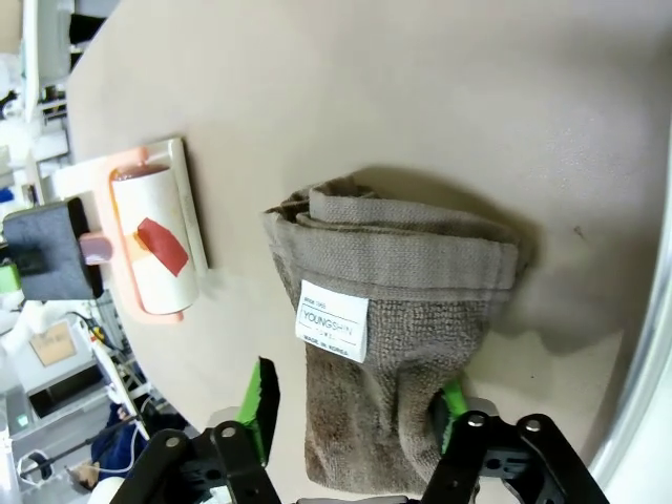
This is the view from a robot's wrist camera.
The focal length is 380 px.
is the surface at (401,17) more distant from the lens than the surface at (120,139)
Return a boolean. False
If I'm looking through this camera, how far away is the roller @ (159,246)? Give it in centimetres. 24.7
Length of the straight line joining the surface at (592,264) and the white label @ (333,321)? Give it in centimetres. 8.9
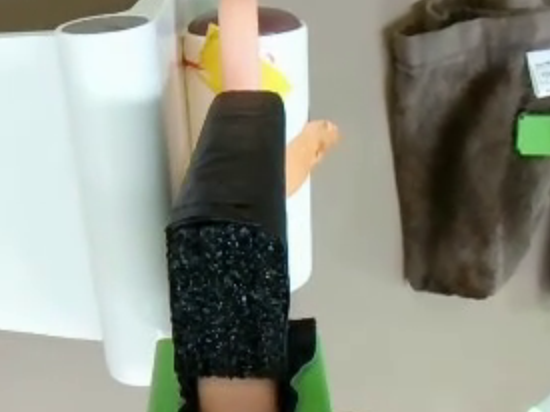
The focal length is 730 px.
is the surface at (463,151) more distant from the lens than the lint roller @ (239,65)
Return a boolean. True
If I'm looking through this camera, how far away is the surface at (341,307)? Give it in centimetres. 39.9
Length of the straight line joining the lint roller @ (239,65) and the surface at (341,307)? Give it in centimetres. 24.7
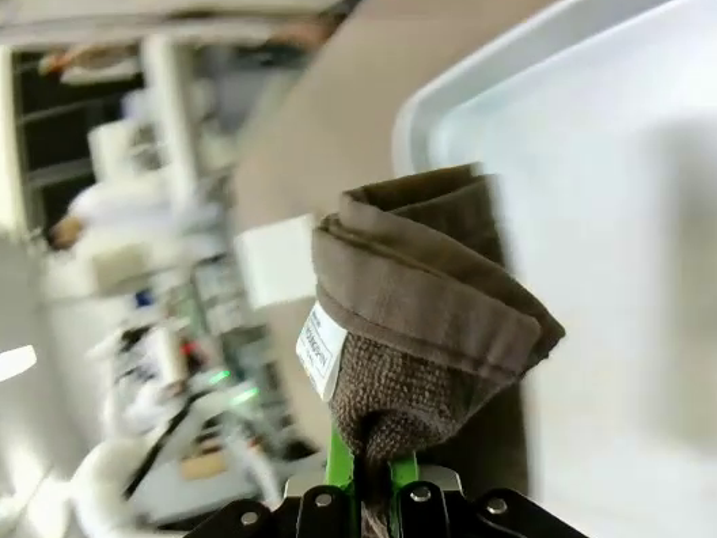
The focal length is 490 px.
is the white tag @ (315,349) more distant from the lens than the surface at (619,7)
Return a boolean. False
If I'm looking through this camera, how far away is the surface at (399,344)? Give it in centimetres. 11.2
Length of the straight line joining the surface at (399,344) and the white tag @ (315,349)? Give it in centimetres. 2.4
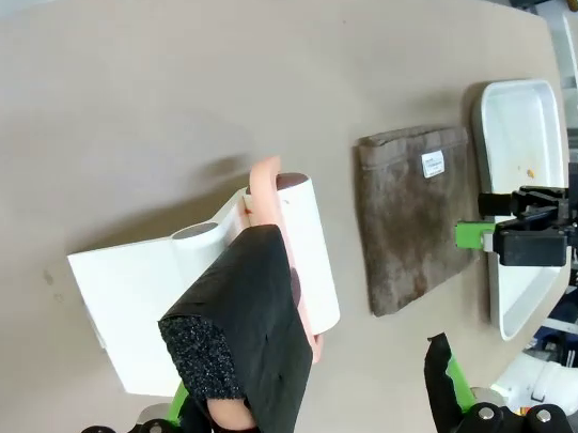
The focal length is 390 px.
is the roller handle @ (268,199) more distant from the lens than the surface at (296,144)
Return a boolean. False
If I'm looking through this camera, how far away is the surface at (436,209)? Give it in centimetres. 38.2
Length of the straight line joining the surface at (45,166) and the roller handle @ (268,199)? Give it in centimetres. 13.7
